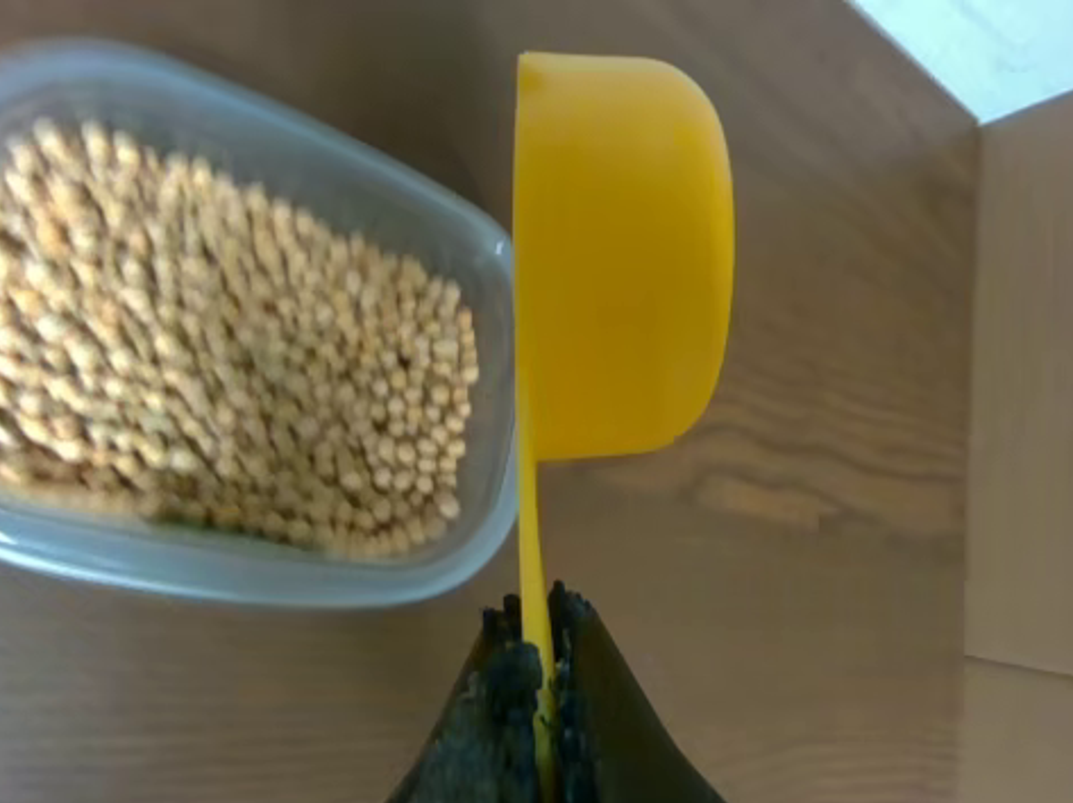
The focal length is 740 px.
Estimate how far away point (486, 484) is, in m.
0.221
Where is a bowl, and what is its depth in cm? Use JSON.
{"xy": [66, 80], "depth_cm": 16.2}
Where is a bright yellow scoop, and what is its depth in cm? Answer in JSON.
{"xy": [622, 162], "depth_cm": 10.9}
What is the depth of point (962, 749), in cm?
50.0
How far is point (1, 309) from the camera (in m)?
0.164
